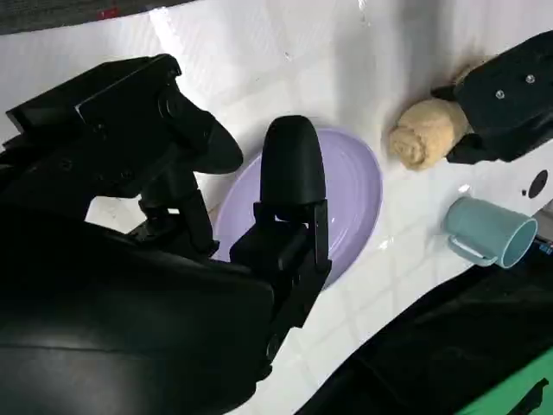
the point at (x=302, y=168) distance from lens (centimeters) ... 11.7
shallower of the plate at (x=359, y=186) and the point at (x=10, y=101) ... point at (x=10, y=101)
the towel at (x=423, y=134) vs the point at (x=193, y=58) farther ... towel at (x=423, y=134)
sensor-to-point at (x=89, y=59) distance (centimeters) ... 21.0
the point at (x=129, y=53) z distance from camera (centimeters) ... 22.0
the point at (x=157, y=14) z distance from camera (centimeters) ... 21.8
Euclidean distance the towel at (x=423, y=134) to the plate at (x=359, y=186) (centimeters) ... 8.4
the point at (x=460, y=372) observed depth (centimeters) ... 77.2
